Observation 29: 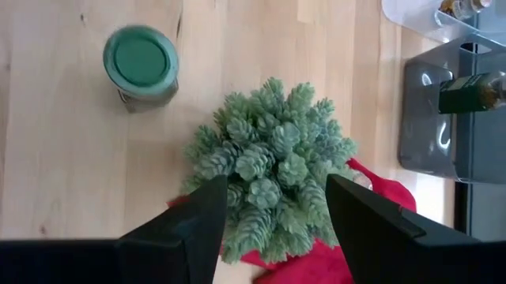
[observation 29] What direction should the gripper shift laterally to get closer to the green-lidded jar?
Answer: left
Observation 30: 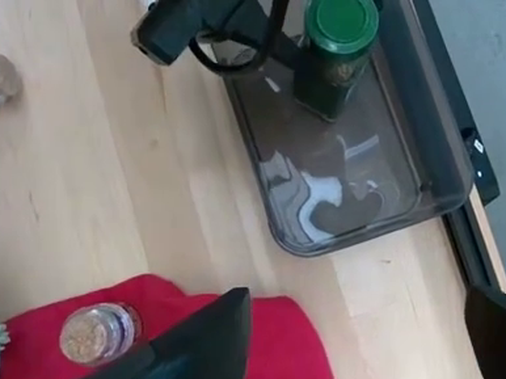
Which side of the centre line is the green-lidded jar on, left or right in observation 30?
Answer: right
